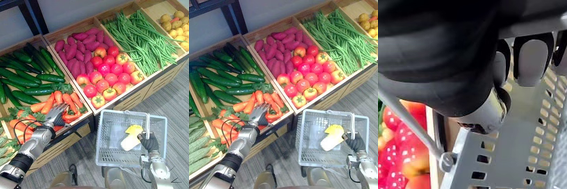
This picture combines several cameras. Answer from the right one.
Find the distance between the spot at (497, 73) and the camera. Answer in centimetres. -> The spot at (497, 73) sits about 9.7 centimeters away.
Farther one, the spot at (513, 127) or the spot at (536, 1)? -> It's the spot at (513, 127).
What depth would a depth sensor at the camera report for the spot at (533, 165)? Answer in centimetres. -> The spot at (533, 165) sits about 27.0 centimeters away.
